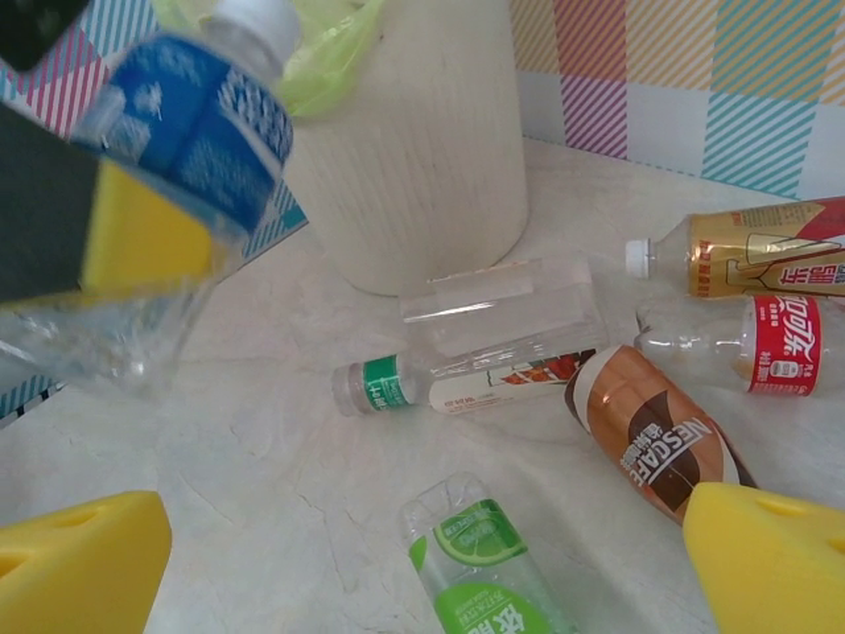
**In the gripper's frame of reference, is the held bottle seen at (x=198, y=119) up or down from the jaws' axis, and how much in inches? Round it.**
2 inches up

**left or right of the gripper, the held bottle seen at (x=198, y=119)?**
Left

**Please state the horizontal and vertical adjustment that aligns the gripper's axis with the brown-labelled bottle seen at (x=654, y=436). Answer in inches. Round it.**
5 inches right; 4 inches down

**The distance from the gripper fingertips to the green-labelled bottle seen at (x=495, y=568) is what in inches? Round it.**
Roughly 7 inches

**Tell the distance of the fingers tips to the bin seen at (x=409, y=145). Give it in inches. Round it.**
Roughly 13 inches

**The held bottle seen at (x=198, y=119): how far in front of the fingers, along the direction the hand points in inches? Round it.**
Roughly 4 inches

